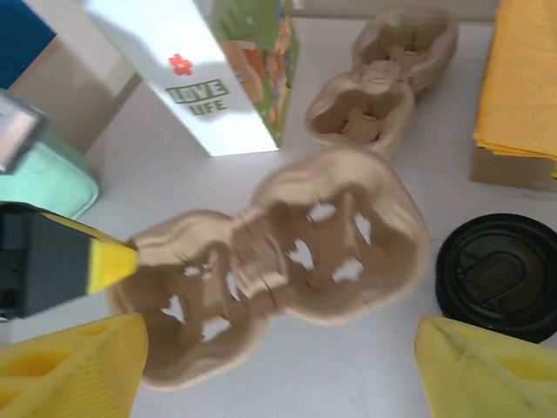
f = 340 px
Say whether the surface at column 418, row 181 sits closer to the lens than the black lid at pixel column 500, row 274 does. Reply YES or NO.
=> NO
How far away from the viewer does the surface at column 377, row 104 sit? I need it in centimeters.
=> 38.7
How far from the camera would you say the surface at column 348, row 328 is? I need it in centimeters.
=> 33.4
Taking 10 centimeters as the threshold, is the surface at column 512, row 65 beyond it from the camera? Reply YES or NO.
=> YES
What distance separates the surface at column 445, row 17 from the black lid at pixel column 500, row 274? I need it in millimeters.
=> 291
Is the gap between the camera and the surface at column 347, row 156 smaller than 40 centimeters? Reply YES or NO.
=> YES
